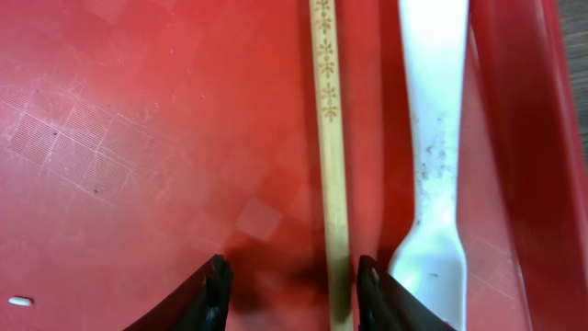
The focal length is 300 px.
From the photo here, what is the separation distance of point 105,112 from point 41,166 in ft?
0.091

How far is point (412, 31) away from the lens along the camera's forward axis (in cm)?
9.1

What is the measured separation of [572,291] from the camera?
0.093 meters

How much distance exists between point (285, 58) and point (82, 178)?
78mm

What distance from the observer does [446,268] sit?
0.098 metres

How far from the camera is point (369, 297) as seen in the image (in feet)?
0.261

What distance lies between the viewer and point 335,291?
9.7cm

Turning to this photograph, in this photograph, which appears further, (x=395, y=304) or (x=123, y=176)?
(x=123, y=176)

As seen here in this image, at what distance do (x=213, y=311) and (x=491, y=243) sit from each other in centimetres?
9.5

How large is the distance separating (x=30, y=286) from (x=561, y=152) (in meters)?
0.174

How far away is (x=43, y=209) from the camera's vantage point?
0.098 meters

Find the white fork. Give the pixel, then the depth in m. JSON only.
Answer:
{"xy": [432, 138], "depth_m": 0.092}

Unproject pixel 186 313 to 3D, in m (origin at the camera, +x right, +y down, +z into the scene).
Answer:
(-0.023, 0.031, 0.062)

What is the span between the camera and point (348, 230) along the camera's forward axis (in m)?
0.101

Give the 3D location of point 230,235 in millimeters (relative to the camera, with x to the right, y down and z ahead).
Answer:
(-22, 23, 101)

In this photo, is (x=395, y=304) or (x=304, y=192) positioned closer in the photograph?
(x=395, y=304)

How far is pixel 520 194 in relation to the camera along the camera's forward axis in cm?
9.8

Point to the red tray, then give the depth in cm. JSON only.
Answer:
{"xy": [138, 138], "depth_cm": 9.8}

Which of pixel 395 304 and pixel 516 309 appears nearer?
pixel 395 304

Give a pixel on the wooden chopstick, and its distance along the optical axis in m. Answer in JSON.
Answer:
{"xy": [328, 138], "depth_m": 0.095}
